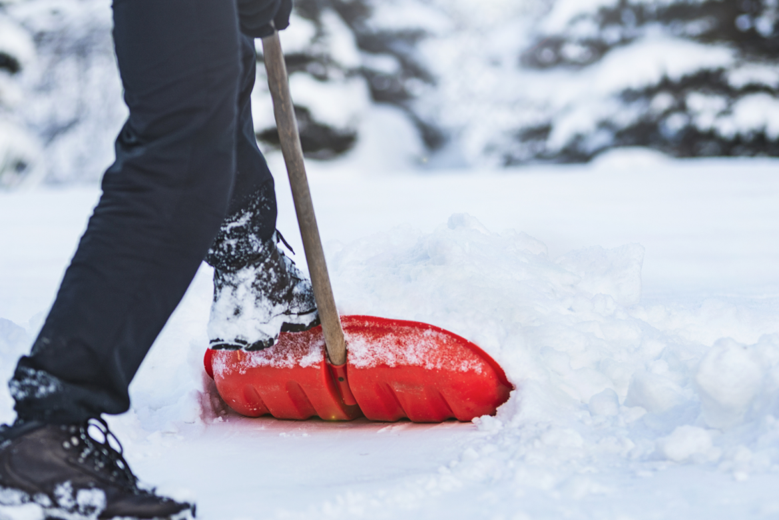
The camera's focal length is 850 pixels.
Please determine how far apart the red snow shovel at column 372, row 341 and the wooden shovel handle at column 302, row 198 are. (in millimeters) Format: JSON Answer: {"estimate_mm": 263}
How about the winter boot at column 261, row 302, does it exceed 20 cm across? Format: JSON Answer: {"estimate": false}
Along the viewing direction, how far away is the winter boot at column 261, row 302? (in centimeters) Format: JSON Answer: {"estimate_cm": 133.5}
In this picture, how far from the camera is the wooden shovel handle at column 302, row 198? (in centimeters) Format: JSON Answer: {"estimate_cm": 126.0}
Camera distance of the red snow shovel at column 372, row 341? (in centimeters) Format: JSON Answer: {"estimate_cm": 135.7}
